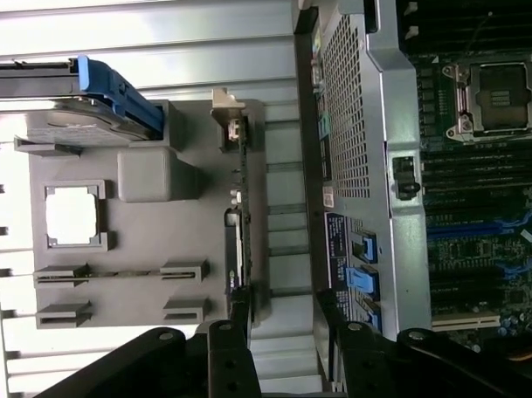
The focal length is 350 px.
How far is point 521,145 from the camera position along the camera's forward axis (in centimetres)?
30.7

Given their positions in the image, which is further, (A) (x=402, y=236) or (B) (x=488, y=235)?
(B) (x=488, y=235)

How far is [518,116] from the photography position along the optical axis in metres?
0.305

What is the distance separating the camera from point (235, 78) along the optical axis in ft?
1.053

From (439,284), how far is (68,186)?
0.344 m

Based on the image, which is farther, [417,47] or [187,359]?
[417,47]

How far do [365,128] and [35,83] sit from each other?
16.7 centimetres

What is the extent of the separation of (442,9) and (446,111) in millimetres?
89

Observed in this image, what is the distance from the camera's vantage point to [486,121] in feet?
1.000

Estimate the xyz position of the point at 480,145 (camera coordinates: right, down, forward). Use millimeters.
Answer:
(191, -47, 306)

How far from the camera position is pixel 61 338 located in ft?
1.067

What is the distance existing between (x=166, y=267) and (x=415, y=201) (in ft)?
0.708

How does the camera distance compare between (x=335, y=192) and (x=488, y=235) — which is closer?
(x=335, y=192)

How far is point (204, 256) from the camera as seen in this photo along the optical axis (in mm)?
318

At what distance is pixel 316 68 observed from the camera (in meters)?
0.291

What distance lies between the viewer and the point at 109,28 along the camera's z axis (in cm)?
32.0

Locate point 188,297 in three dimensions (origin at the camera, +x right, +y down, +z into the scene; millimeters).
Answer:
(-71, 92, 318)
